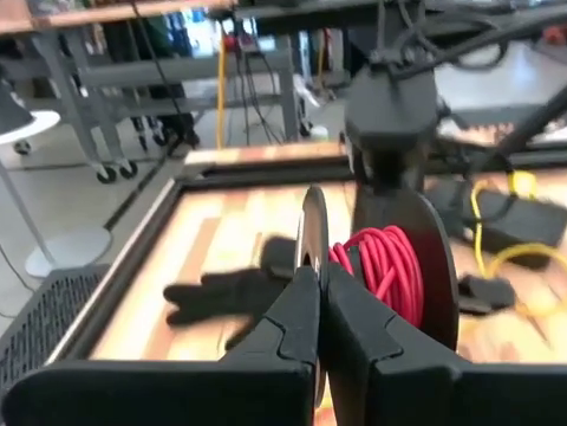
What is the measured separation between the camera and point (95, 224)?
2086 millimetres

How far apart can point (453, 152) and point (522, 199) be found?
0.585ft

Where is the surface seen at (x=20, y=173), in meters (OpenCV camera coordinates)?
(-1.968, -0.296, 2.860)

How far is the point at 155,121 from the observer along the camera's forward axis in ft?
9.735

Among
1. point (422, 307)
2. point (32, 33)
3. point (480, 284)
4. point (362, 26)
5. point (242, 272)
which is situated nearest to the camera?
point (422, 307)

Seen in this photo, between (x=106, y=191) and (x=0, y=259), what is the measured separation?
0.709 metres

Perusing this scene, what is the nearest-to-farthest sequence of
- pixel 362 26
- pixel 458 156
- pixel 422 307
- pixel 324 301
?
pixel 324 301
pixel 422 307
pixel 458 156
pixel 362 26

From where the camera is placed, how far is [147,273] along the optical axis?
0.482 meters

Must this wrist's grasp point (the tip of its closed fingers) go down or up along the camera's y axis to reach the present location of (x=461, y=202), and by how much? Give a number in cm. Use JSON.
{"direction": "up", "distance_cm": 3.2}

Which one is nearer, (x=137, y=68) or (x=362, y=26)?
(x=362, y=26)

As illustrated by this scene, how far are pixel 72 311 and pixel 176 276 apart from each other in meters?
0.355

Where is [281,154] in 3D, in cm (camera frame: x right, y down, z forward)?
(-0.3, -11.1, 73.2)

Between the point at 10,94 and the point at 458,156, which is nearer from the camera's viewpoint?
the point at 458,156

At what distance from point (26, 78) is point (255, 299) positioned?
3.129m

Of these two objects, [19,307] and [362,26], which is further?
[19,307]

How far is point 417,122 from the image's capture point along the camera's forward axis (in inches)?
9.54

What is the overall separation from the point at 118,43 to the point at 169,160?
817 millimetres

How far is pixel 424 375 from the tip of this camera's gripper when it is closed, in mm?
65

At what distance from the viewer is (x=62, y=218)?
2.187 meters

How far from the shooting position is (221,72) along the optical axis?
1.037 metres

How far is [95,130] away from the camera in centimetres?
252.7

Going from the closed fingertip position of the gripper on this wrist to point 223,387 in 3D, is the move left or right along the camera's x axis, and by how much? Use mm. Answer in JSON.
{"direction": "left", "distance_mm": 16}

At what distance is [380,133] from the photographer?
24.6cm

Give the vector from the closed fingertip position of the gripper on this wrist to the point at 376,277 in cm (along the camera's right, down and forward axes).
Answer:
(2.1, 0.2, 2.4)

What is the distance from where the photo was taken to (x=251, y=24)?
857 millimetres

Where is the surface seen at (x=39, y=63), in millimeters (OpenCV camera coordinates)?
(-1643, -1007, 2576)

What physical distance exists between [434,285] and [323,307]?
0.057 m
